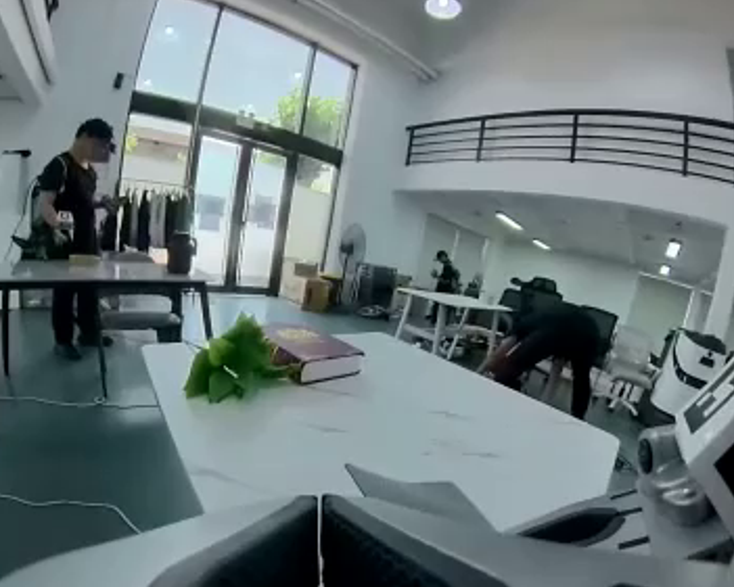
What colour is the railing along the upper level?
Black.
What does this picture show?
A bright, high-ceilinged workspace with a thick book and a green leafy bunch on a white table, and several people in dark clothes in the background.
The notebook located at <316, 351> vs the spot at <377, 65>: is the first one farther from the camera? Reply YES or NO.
NO
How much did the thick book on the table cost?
The photo can't tell us what the book cost.
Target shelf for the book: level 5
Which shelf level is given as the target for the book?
The target shelf for the book is level 5.
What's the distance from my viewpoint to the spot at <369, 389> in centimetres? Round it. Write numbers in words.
fifty-seven centimetres
